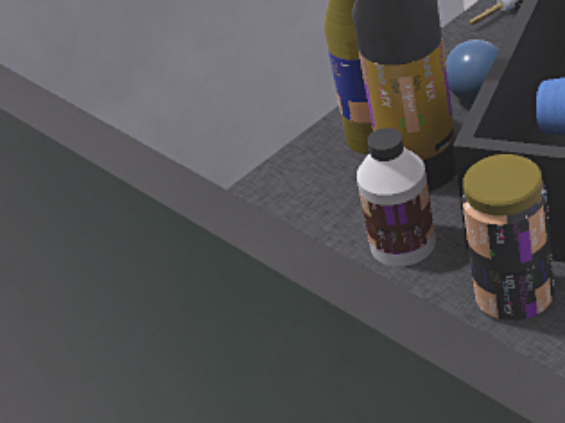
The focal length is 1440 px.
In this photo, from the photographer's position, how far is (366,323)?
48.5 centimetres

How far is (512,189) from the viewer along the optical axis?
114.3 cm

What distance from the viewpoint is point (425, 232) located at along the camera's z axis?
128.4 centimetres

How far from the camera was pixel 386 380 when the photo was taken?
498 mm

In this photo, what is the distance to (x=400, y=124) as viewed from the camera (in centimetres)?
131.6

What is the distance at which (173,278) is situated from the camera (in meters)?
0.590

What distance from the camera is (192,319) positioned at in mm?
600
